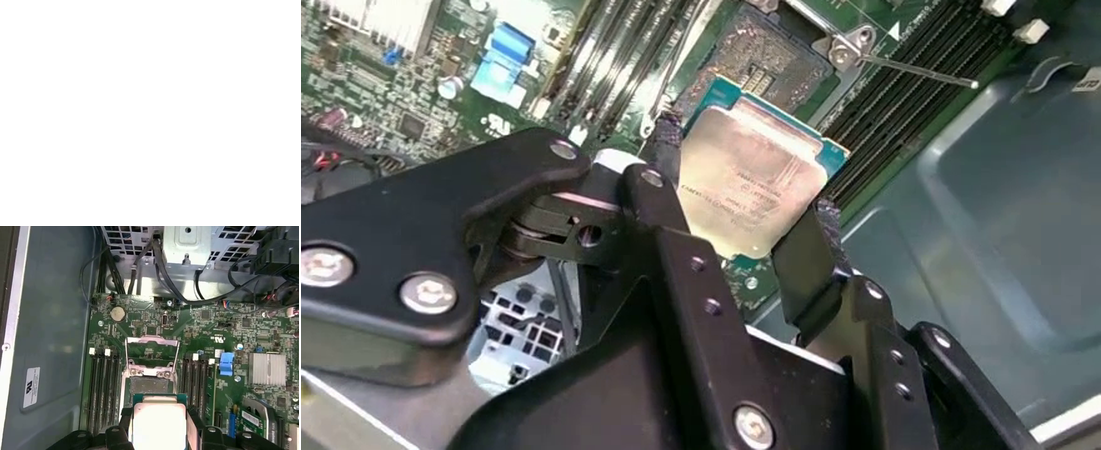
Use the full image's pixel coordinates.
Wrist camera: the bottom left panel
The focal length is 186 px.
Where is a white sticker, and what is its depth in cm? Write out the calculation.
Pixel: (32, 387)
Edge pixels: (29, 406), (33, 367)
Size in the image = sqrt((33 - 29)^2 + (406 - 367)^2) = 39 px
Real size: about 3.0 cm
Depth = focal length * real size / size in the image = 186 * 3.0 / 39 = 14.3 cm
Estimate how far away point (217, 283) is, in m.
0.279
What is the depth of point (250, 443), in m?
0.097
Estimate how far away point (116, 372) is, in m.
0.253
